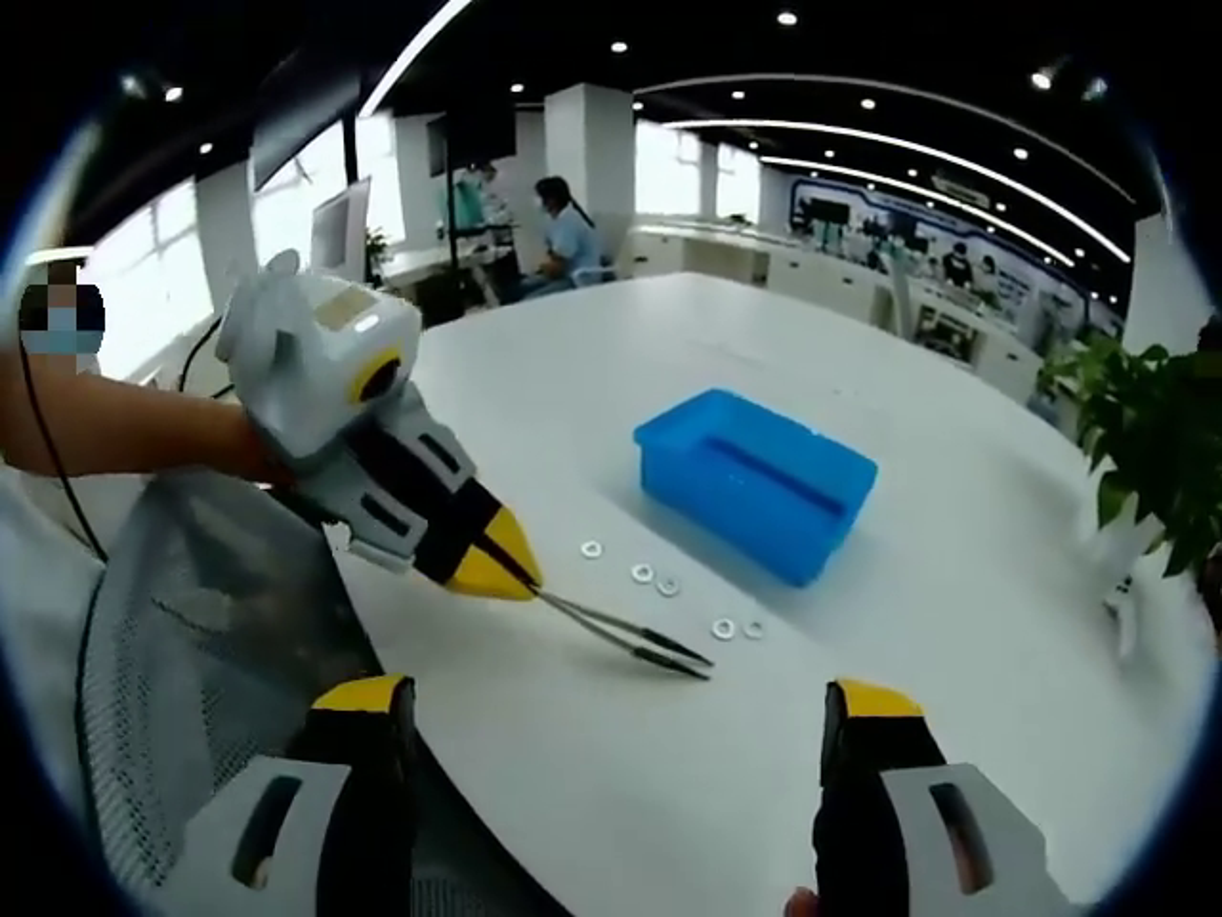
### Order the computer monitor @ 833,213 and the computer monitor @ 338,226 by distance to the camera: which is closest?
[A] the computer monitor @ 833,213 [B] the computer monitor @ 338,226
B

